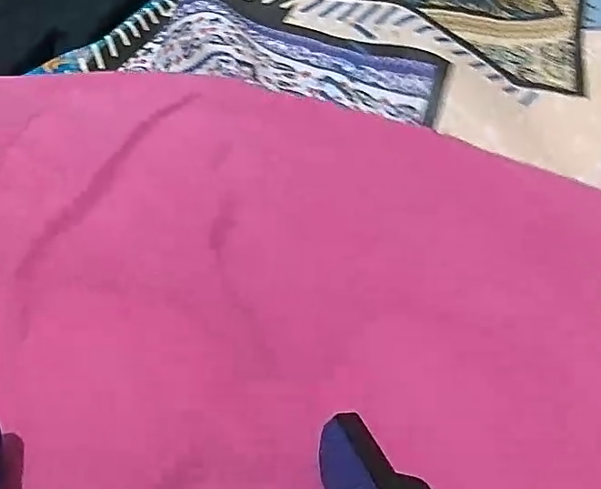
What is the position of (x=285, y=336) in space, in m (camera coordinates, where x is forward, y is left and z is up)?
(0.135, 0.003, -0.022)

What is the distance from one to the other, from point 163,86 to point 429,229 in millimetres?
107

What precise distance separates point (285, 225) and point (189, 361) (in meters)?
0.051

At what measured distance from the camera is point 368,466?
0.093 metres

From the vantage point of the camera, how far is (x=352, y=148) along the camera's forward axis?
185 mm

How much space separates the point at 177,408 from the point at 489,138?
18.0cm

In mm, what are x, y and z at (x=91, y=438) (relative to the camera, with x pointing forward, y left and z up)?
(108, 43, -41)

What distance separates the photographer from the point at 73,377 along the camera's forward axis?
11.8 centimetres

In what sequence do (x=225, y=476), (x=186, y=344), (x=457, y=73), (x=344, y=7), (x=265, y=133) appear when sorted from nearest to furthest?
(x=225, y=476)
(x=186, y=344)
(x=265, y=133)
(x=457, y=73)
(x=344, y=7)

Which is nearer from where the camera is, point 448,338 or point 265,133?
point 448,338

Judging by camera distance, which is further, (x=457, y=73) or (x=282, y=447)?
(x=457, y=73)

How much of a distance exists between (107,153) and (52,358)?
0.075 meters

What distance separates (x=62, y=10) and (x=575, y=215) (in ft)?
0.979

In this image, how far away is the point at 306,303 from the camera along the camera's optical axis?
14.2 centimetres

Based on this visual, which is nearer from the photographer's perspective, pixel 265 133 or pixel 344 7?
pixel 265 133

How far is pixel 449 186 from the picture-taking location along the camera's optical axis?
178 millimetres

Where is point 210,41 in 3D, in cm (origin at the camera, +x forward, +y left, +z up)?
(24.0, 3.7, 9.1)

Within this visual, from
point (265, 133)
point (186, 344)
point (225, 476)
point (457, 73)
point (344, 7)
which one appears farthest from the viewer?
point (344, 7)

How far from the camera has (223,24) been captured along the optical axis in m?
0.249

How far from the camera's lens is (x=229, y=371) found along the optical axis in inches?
4.94

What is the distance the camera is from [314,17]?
0.270m

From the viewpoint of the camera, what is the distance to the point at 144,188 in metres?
0.163
